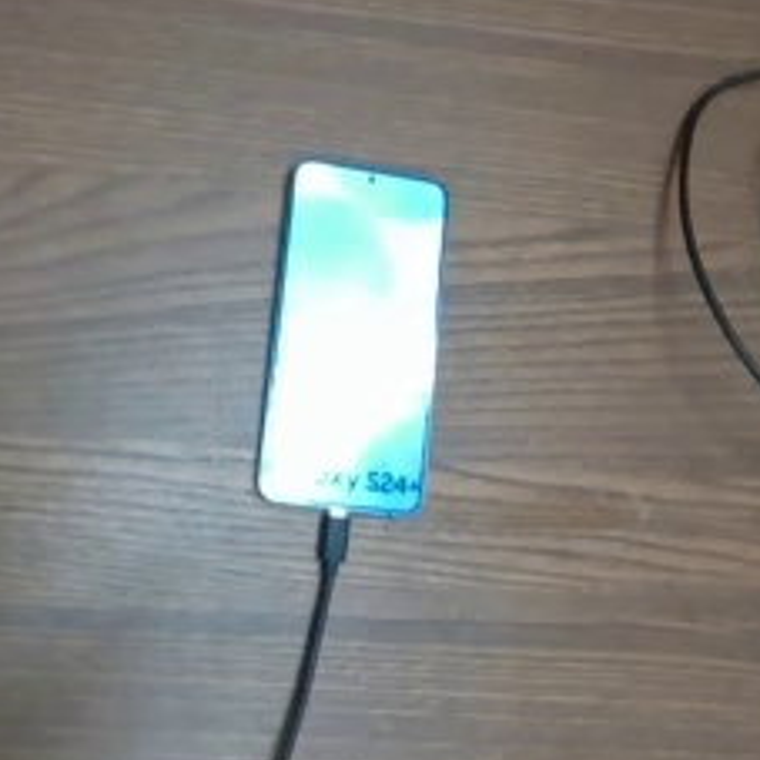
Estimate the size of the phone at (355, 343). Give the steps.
Physical span ≈ 15.5 cm
Edge pixels: (339, 508), (372, 171)
Apparent span = √((372 − 339)² + (508 − 171)²) = 339 px
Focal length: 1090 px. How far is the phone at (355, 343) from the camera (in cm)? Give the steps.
Distance = focal length × physical span ÷ apparent span = 1090 × 15.5 ÷ 339 = 49.8 cm
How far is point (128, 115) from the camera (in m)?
0.492
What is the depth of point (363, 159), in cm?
51.1
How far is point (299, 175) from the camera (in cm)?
49.5
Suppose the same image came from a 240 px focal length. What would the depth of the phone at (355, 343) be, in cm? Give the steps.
Distance = focal length × physical span ÷ apparent span = 240 × 15.5 ÷ 339 = 11.0 cm
